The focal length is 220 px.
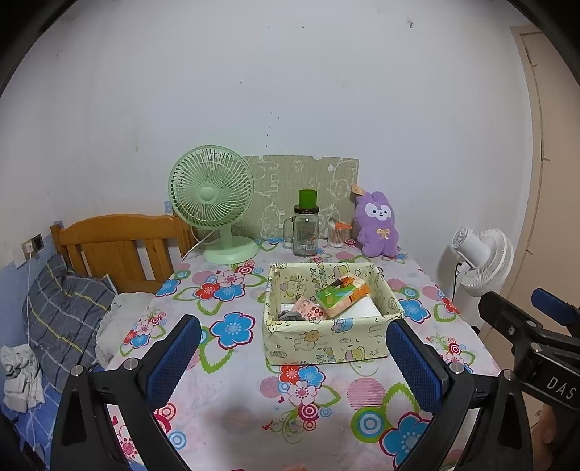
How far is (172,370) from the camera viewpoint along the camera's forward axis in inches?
2.91

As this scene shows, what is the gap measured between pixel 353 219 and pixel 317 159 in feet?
0.75

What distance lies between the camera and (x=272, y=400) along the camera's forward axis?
25.8 centimetres

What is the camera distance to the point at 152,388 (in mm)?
57

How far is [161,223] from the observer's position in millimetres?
698

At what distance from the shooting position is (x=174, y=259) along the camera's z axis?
793 mm

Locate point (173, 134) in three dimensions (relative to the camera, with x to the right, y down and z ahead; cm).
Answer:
(-40.4, -40.4, 60.2)

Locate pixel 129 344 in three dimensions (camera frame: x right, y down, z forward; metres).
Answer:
(-0.309, 0.172, 0.314)

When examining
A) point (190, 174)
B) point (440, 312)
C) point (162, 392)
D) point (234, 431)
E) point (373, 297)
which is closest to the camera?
point (162, 392)

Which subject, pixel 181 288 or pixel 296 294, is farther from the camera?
pixel 181 288

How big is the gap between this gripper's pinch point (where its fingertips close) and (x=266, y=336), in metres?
0.16

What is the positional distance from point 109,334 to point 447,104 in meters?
1.36

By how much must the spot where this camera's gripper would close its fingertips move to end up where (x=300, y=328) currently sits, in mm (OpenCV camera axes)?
(10, 57, 135)

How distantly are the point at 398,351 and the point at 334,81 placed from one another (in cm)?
75.4

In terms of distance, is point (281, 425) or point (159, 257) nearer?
point (281, 425)

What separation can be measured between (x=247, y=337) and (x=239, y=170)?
1.178 ft

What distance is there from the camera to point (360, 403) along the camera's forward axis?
247mm

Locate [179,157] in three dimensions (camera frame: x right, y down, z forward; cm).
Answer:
(-38.4, -32.6, 63.8)

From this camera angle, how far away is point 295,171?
68.8 cm

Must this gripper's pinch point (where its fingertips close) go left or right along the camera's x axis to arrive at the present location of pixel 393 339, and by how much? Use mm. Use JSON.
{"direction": "right", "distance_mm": 52}

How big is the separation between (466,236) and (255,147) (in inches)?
31.18

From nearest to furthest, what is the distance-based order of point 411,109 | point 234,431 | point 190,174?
point 234,431 → point 190,174 → point 411,109

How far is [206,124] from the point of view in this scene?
59.9 cm

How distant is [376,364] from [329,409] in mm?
110

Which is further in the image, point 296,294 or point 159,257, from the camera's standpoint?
point 159,257

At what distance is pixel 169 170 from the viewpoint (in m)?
0.65

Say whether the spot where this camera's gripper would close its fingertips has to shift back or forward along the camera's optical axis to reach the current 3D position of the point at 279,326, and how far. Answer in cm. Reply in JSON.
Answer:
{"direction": "forward", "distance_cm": 13.4}
